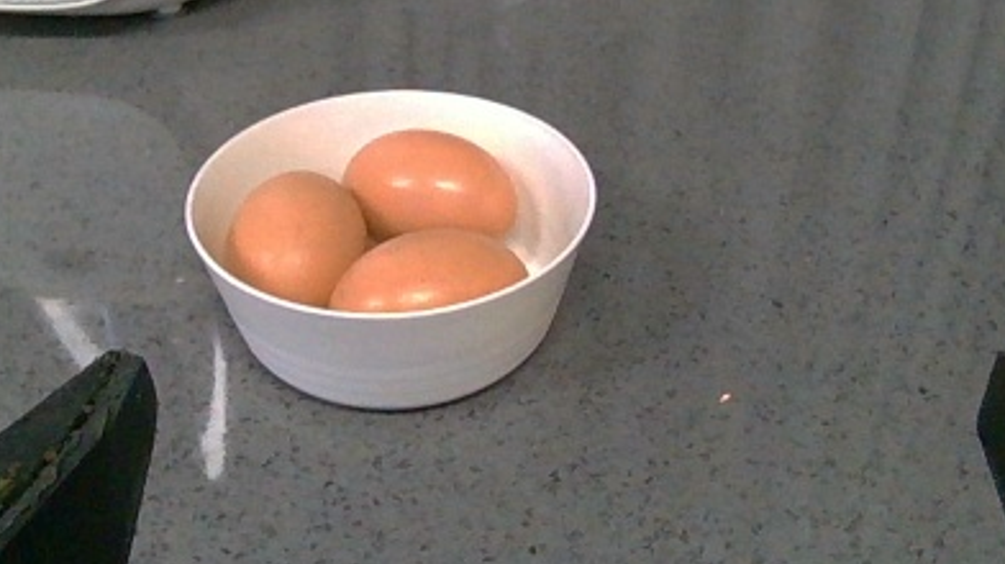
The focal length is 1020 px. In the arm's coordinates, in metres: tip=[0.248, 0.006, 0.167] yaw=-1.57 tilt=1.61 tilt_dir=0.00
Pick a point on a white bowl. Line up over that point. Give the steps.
White bowl: at (390, 344)
Going straight down, the gripper lands: below the image
Gap right in the image: about -0.030 m
Gap up in the image: about 0.128 m
Image right, in the arm's axes = (cos(yaw), sin(yaw)) = (cos(-1.57), sin(-1.57)) = (0.001, -1.000)
Image up, in the arm's axes = (-sin(yaw), cos(yaw)) = (1.000, 0.001)
Move = gap right * image right + gap up * image up = -0.030 * (0.001, -1.000) + 0.128 * (1.000, 0.001) = (0.128, 0.030) m
New position = tip + move = (0.248, 0.006) + (0.128, 0.030) = (0.376, 0.036) m
Length of the move = sqrt(0.128^2 + 0.030^2) = 0.131 m
Lined up before moving (within 0.02 m)? 0.131 >= 0.02, so no
